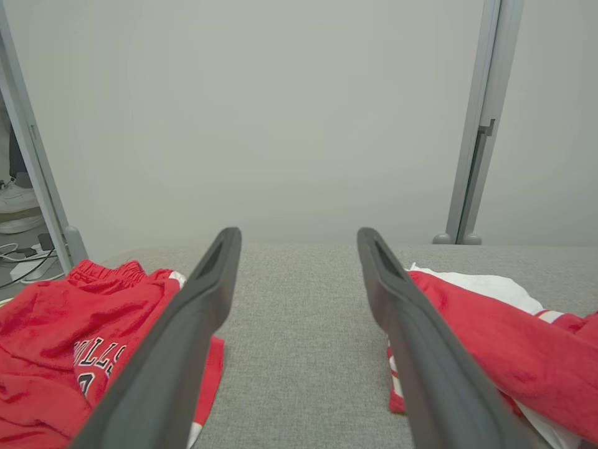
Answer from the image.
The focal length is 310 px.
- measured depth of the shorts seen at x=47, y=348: 235 mm
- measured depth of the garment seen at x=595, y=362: 179 mm
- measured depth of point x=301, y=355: 254 mm
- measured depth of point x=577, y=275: 338 mm
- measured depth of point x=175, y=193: 744 mm
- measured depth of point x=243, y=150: 682 mm
